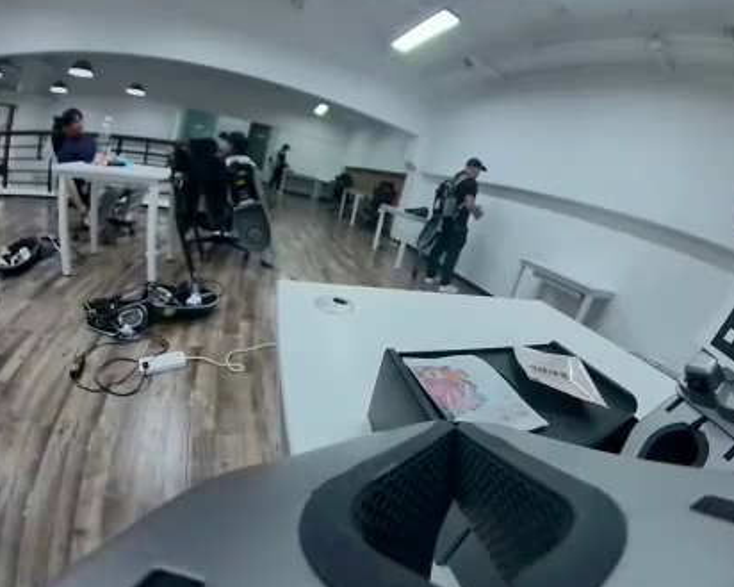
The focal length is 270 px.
Query: What's the camera depth reading for point (x=576, y=168)? I need it in metres.
Result: It's roughly 1.97 meters from the lens.
Query: What's the camera depth reading for point (x=396, y=311)? I need it in metres.
Result: It's roughly 0.49 meters from the lens.
Query: What's the camera depth reading for point (x=572, y=191)? I need it in metres.
Result: It's roughly 2.03 meters from the lens.
Query: What's the camera depth reading for point (x=592, y=411)? I need it in metres.
Result: It's roughly 0.18 meters from the lens.
